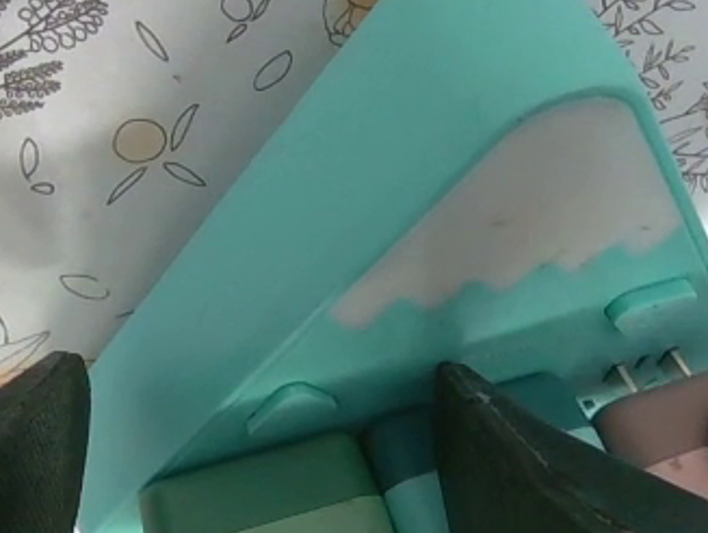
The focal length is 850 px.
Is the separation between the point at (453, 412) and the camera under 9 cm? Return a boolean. false
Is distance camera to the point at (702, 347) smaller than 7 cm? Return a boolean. false
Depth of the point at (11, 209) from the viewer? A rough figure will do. Close to 14 cm.
